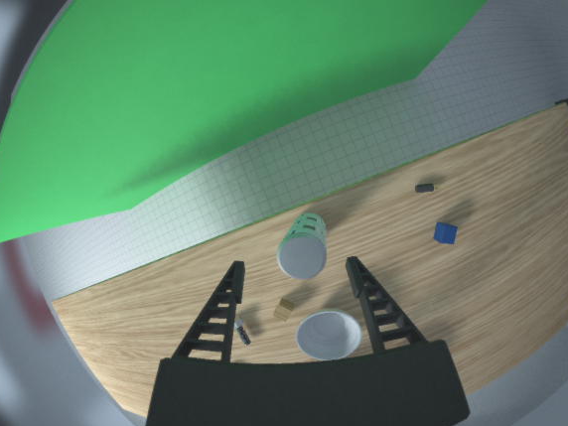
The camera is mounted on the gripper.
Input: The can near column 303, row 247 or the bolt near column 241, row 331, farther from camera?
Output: The bolt is farther.
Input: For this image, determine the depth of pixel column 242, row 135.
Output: 40.6 inches from the camera.
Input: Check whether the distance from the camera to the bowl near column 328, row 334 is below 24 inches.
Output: yes
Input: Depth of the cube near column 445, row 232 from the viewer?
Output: It's roughly 11.7 inches from the lens.
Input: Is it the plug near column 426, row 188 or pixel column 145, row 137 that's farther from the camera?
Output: I'd go with pixel column 145, row 137.
